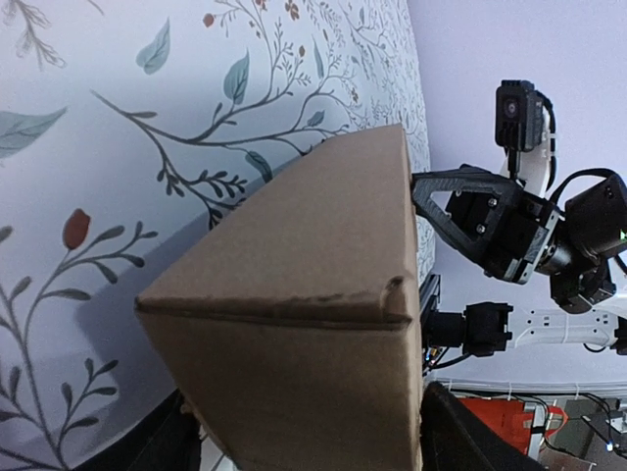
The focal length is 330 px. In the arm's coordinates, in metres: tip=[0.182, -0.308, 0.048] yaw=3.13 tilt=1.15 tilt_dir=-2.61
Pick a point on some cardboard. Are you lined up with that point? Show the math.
Cardboard: pixel (281, 324)
Going straight down, the gripper lands at: (199, 372)
Error right in the image ≈ -0.035 m, after correcting for the viewing angle (in raw pixels, the point is right of the landing spot)
Error up in the image ≈ 0.035 m
Image right, in the arm's axes = (cos(yaw), sin(yaw)) = (cos(3.13), sin(3.13)) = (-1.000, 0.012)
Image up, in the arm's axes = (-sin(yaw), cos(yaw)) = (-0.012, -1.000)
Move = error right × image right + error up × image up = -0.035 × (-1.000, 0.012) + 0.035 × (-0.012, -1.000) = (0.035, -0.035) m
New position = tip + move = (0.182, -0.308) + (0.035, -0.035) = (0.217, -0.343) m
Length of the move = √(0.035² + (-0.035)²) = 0.049 m
Lined up (within 0.02 m)? 0.049 ≥ 0.02, so no
